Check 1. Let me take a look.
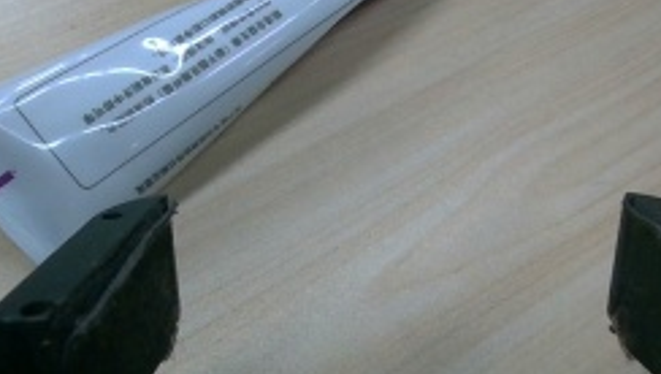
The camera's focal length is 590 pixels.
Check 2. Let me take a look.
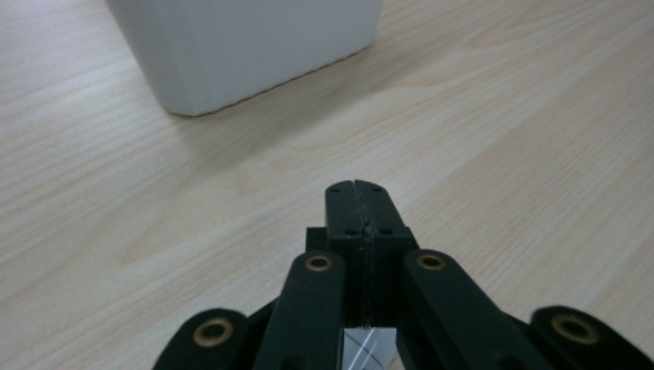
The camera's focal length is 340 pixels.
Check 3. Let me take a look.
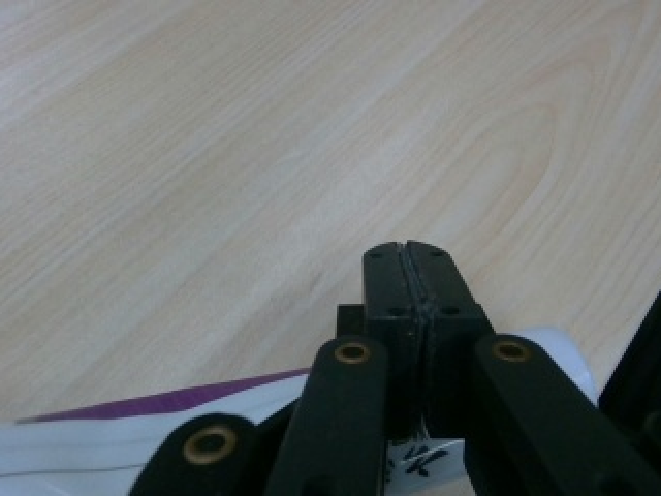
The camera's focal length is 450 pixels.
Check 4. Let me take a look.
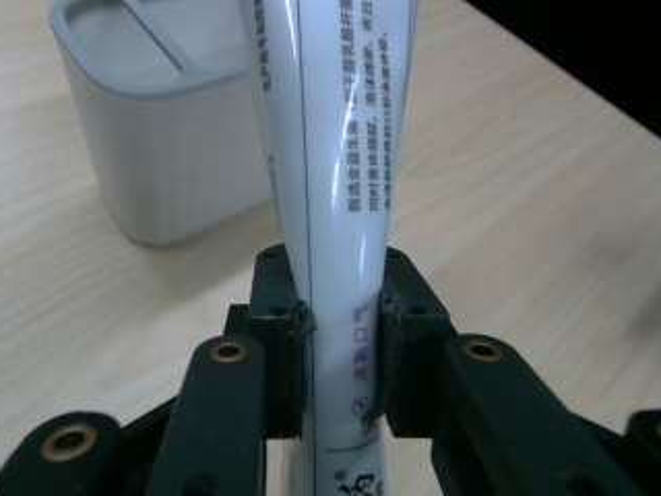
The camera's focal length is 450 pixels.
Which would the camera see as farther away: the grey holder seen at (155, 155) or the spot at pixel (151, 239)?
spot at pixel (151, 239)

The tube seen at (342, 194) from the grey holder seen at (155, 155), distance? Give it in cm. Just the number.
13.8

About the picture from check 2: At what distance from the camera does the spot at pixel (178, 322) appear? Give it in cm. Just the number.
13.0

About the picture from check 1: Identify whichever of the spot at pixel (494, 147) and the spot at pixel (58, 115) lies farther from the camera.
spot at pixel (494, 147)

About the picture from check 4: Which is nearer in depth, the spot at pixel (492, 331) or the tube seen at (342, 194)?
tube seen at (342, 194)

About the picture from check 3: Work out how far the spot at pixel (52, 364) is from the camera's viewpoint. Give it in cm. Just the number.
12.3

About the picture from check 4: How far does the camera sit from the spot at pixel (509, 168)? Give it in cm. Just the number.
37.9

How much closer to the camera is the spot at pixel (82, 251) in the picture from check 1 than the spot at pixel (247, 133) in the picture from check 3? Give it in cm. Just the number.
7.4

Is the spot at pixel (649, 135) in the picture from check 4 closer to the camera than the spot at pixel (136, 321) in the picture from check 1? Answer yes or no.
No.

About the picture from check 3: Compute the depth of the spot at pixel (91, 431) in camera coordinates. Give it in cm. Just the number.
9.7

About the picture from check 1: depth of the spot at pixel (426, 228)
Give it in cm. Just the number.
14.4

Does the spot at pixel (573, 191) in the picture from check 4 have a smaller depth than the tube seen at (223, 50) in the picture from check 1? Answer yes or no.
No.

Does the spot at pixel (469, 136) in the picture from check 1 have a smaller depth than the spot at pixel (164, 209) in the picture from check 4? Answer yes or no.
Yes.

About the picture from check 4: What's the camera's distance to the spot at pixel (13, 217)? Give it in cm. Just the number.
23.8

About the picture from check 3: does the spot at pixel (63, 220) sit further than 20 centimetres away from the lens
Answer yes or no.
No.

